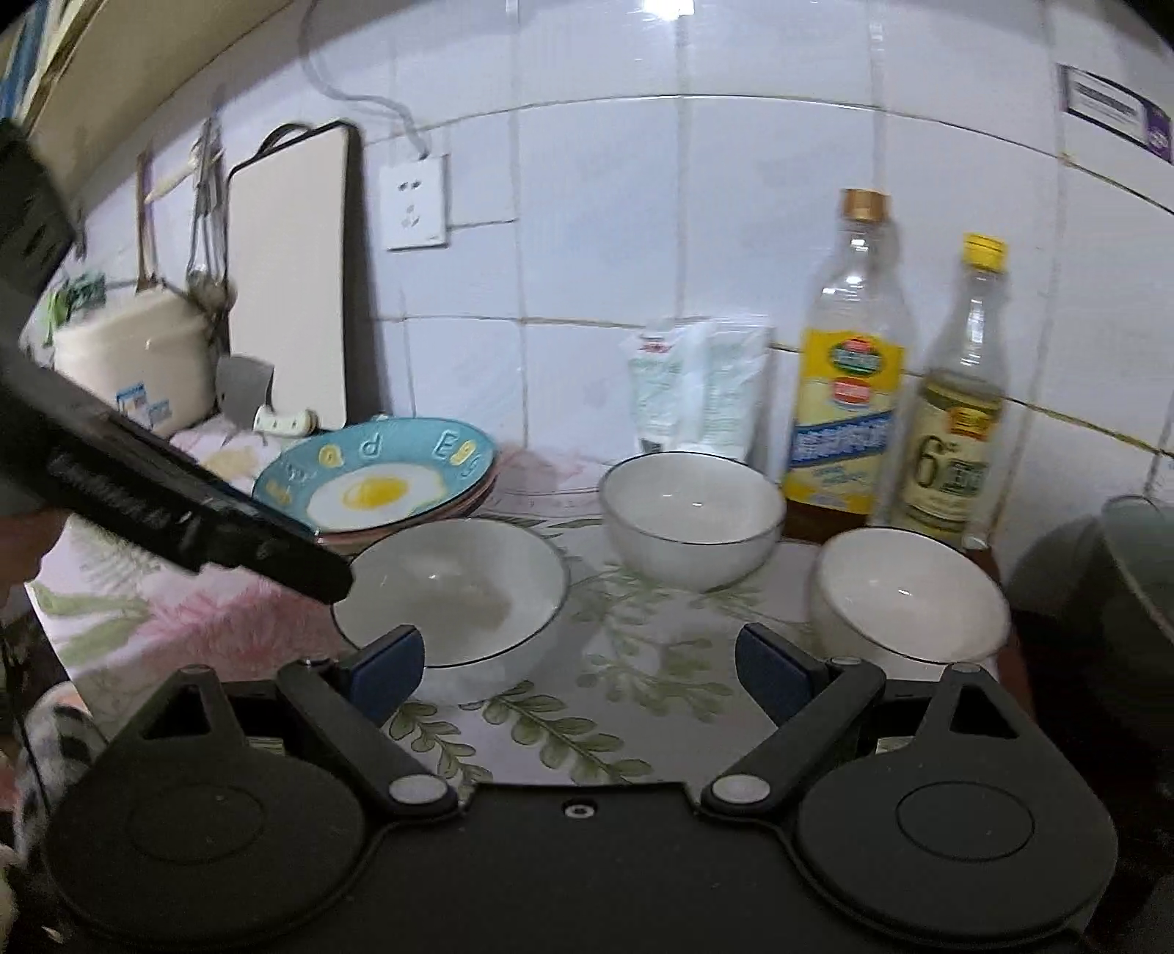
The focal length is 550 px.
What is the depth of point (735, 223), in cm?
37.1
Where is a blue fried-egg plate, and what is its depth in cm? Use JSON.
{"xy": [378, 477], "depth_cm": 44.9}
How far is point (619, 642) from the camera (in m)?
0.313
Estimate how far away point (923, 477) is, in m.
0.339
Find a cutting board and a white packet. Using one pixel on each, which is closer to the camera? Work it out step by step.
Cutting board: at (290, 293), depth ≈ 55.4 cm
White packet: at (697, 390), depth ≈ 41.5 cm
Depths: 41.5 < 55.4
Closer: white packet
